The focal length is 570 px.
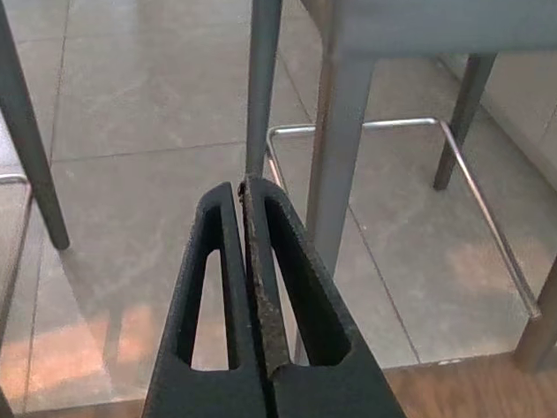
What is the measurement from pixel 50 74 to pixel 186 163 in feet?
1.729

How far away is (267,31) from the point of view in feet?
2.845

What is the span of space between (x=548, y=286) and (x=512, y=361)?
0.552 feet

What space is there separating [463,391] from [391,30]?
0.577m

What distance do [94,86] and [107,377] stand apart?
832 millimetres

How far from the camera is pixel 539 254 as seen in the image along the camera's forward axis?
1.071 m

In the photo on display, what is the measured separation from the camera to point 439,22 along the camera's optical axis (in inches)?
19.35

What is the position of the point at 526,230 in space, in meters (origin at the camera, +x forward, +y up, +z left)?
(1.114, -0.040, -0.449)

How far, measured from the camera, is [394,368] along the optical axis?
87.7cm

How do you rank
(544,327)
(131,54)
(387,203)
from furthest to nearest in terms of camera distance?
1. (131,54)
2. (387,203)
3. (544,327)

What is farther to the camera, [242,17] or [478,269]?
[242,17]

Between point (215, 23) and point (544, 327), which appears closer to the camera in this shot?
point (544, 327)

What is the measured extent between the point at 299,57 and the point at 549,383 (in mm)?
998

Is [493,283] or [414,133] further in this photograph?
[414,133]

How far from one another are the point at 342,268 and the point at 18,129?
1.895ft

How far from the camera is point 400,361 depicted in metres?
0.887

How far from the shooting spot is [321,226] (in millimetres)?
629

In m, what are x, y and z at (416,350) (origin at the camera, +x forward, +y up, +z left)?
(0.902, -0.216, -0.207)

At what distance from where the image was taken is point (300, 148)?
1.263 metres

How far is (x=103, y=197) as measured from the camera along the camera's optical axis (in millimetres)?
1107

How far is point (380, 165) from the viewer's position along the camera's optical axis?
1227 mm

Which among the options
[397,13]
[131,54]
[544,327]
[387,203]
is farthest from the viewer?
[131,54]

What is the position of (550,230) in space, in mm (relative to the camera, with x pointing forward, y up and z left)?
(1118, -40, -492)
